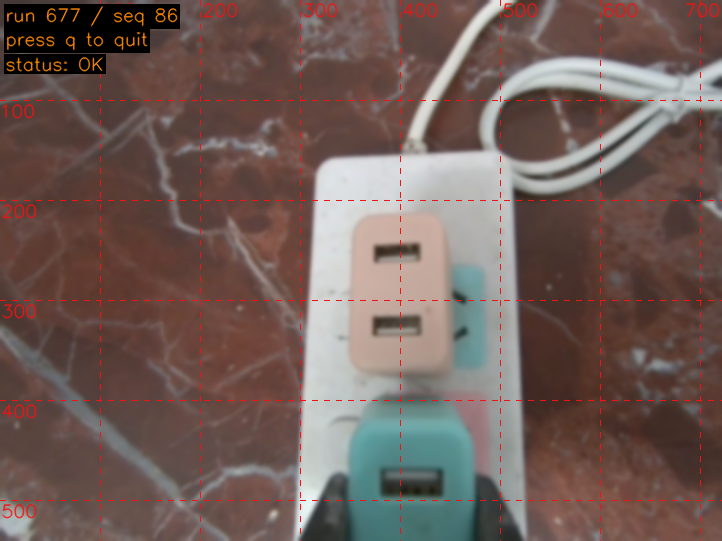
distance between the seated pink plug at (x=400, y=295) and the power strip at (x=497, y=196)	0.068 m
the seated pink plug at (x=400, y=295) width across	0.026 m
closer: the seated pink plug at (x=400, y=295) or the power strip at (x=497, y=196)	the seated pink plug
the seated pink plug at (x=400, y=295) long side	0.039 m
